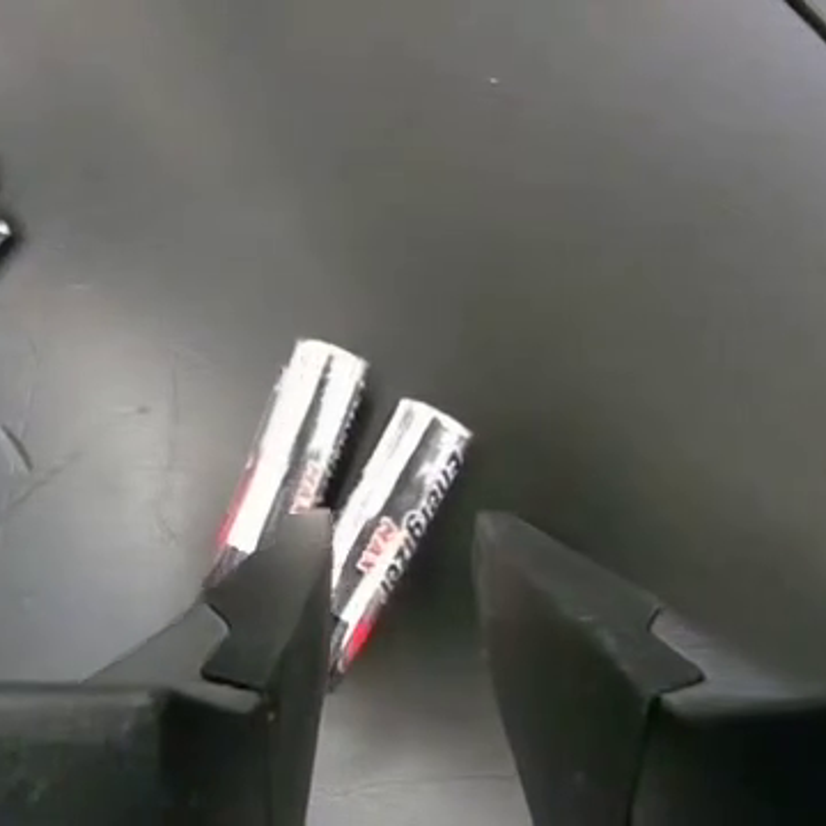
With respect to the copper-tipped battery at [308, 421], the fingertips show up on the right side of the frame.
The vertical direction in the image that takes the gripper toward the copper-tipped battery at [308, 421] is up.
